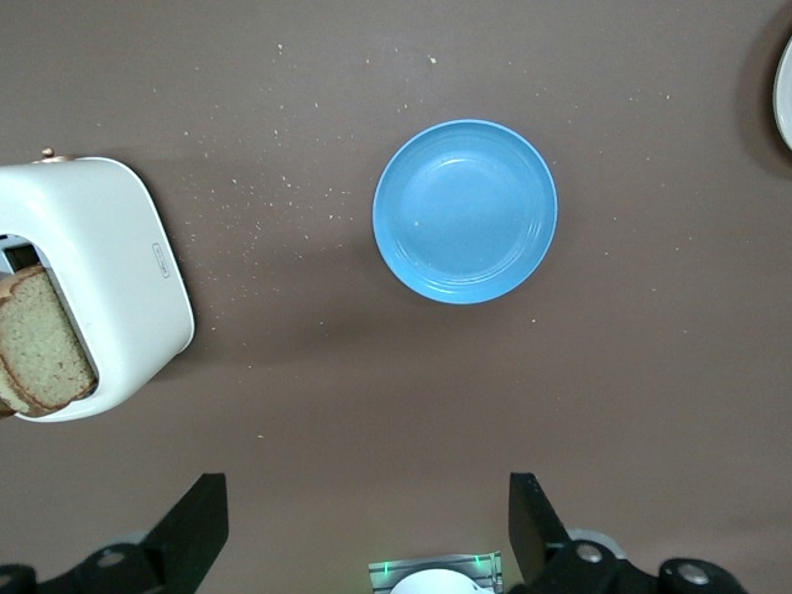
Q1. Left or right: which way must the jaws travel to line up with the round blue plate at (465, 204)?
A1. The round blue plate at (465, 204)? right.

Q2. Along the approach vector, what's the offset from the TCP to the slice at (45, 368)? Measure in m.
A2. 0.206 m from the fingertips.

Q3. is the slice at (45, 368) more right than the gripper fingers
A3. nope

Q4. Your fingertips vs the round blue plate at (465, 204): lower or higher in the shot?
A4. In the shot, the fingertips appear lower than the round blue plate at (465, 204).

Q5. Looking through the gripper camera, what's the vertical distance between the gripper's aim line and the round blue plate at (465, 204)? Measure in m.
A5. Shift 0.137 m up to line up.

